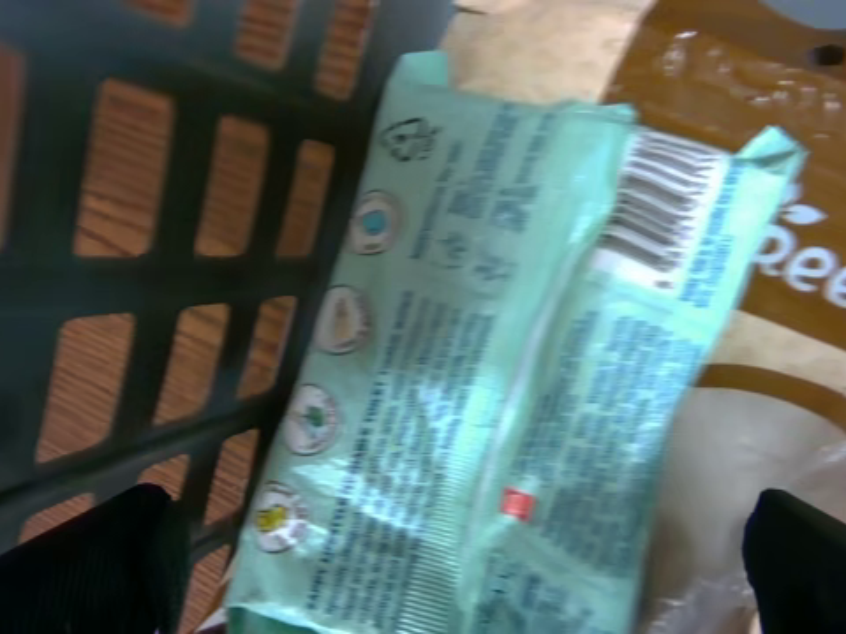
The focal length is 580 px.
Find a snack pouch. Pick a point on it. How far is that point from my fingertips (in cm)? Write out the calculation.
Where the fingertips would meet: pixel (443, 520), depth ≈ 9.5 cm
Snack pouch: pixel (489, 178), depth ≈ 10.1 cm
Ahead = object depth - fingertip depth = 10.1 - 9.5 = 0.6 cm
Right of the fingertips ≈ 0.8 cm
Down from the fingertips ≈ -5.8 cm
Total distance = sqrt(ahead^2 + right^2 + down^2) = sqrt(0.6^2 + 0.8^2 + (-5.8)^2) = 5.9 cm
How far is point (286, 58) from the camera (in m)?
0.102
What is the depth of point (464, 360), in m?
0.099
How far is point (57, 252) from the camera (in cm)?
8.0
